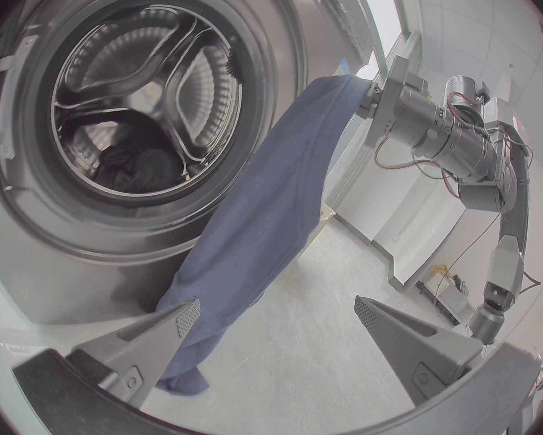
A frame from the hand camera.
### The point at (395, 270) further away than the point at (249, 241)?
Yes.

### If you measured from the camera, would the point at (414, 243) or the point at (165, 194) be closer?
The point at (165, 194).

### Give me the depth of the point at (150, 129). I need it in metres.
Approximately 0.34 m.

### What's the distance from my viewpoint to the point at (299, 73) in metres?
Approximately 0.20 m.

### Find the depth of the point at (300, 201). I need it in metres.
Approximately 0.16 m.

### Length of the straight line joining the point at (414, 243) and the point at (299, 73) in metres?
Approximately 2.29 m.

